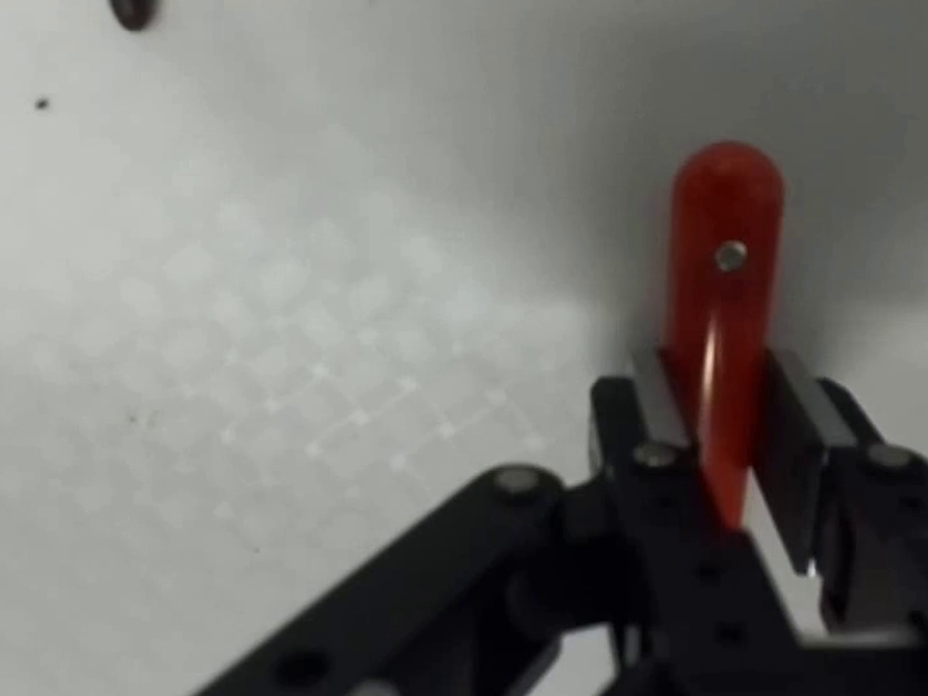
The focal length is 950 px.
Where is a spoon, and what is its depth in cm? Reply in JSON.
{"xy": [728, 214], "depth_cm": 15.1}
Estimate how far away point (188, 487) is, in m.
0.181
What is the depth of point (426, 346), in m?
0.173
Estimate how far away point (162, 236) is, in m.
0.165
